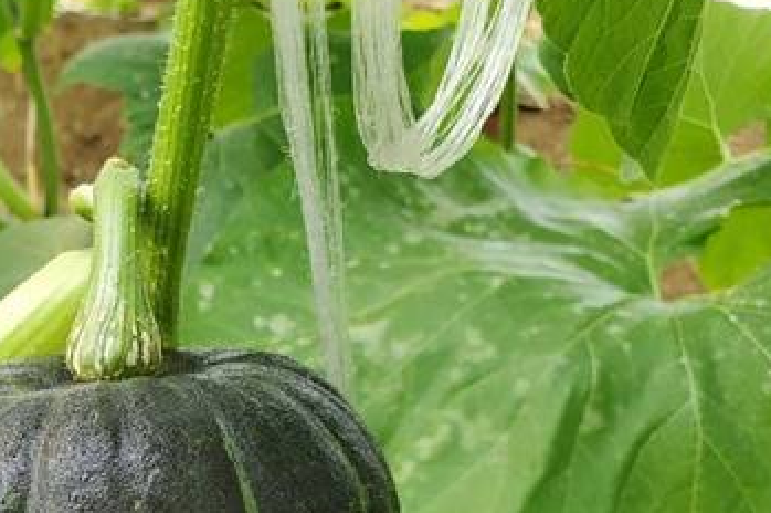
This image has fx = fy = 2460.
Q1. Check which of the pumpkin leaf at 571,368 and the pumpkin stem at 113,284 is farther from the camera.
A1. The pumpkin leaf.

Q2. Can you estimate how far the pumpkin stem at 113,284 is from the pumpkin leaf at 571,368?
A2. Roughly 35.4cm.

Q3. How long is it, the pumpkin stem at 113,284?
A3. Roughly 6.1cm.

